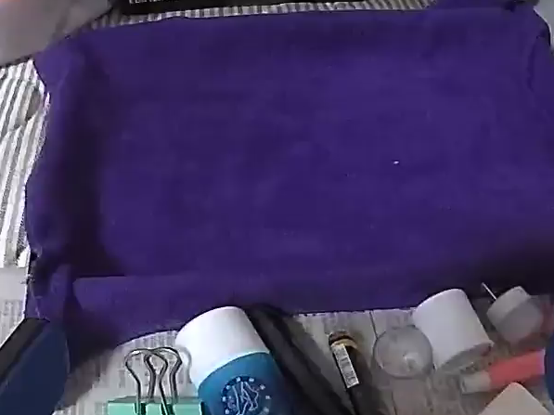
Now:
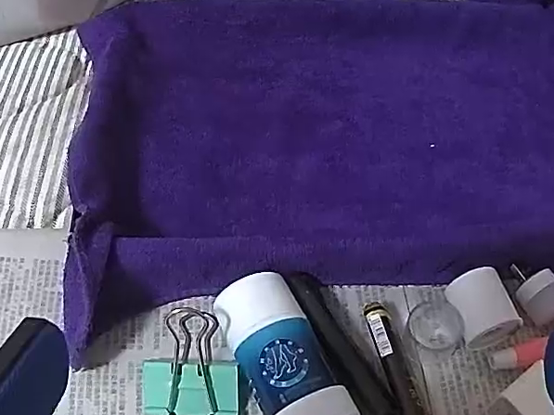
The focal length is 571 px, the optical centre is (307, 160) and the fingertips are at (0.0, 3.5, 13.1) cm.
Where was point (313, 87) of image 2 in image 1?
[274, 108]
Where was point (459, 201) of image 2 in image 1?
[429, 218]
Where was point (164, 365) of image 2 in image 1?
[128, 405]
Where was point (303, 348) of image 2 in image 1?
[266, 384]
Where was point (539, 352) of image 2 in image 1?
[524, 364]
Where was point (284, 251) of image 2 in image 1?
[249, 281]
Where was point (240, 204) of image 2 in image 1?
[204, 235]
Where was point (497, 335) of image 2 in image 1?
[469, 358]
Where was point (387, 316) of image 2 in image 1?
[353, 345]
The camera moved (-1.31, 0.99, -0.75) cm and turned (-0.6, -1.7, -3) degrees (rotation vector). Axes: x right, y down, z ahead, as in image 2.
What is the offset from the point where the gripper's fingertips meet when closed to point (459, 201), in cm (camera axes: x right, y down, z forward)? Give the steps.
Same point in image 1: (429, 218)
Lens distortion: too large to triangulate
Depth ≈ 31.9 cm
Right of the camera ≈ 8.7 cm
Down from the camera ≈ 2.4 cm
From the fingertips = (right, down, depth) - fingertips = (8.7, 2.4, 31.9) - (0.0, 3.5, 13.1) = (8.7, -1.1, 18.8) cm
Would the fingertips close on that exact spot? no
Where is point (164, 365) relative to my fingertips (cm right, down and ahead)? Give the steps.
Same point in image 1: (128, 405)
Lens distortion: too large to triangulate
Depth ≈ 22.6 cm
Right of the camera ≈ -6.1 cm
Down from the camera ≈ 8.7 cm
From the fingertips = (right, down, depth) - fingertips = (-6.1, 8.7, 22.6) - (0.0, 3.5, 13.1) = (-6.1, 5.2, 9.5) cm
Would the fingertips close on that exact spot? no
